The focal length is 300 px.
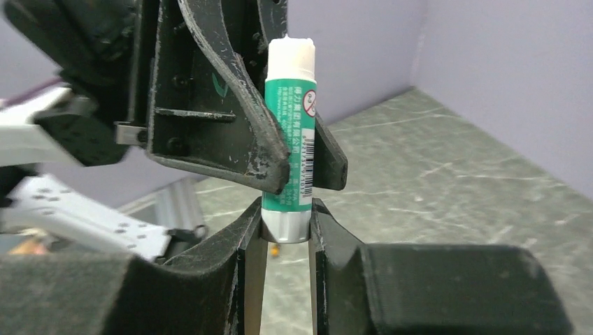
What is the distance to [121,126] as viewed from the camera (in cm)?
14.5

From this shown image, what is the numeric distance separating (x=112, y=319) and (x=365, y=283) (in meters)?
0.030

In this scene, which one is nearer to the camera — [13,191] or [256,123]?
[256,123]

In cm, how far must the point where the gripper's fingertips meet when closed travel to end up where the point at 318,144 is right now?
4.2

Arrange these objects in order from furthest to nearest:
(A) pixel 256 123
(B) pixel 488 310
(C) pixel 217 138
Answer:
(C) pixel 217 138, (A) pixel 256 123, (B) pixel 488 310

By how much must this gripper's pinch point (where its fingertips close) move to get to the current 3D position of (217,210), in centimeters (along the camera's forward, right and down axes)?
(55.1, -18.9, 8.4)

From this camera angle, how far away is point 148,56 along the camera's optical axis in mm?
148

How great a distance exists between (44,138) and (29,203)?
0.187m

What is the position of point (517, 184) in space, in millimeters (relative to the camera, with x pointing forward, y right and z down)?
(634, 456, 39)

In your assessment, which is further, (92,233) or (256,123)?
(92,233)

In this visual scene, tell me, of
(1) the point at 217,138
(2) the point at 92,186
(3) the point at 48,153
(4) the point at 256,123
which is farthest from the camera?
(2) the point at 92,186

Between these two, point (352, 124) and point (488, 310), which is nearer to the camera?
point (488, 310)

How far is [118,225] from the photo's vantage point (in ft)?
1.435

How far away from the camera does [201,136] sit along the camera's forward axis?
141 mm

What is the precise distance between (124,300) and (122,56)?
8.52 inches

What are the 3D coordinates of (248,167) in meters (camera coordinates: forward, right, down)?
(0.110, -0.019, 0.001)

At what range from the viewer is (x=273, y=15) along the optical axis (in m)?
0.159

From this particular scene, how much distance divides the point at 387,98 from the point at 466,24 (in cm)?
28.4

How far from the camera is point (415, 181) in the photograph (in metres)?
0.677

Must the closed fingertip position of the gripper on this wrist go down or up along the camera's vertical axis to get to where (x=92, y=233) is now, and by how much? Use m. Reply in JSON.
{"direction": "down", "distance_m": 0.074}

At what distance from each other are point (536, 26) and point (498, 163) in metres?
0.283

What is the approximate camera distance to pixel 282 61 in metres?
0.110

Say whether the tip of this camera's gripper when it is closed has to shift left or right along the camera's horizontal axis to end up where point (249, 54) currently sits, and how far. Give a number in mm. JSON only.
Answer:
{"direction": "left", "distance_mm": 20}

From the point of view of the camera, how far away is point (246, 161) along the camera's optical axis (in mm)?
117

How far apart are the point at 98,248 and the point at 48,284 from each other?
49.4cm

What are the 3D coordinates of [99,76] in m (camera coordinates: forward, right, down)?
(0.207, -0.140, -0.062)

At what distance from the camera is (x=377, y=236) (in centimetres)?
59.8
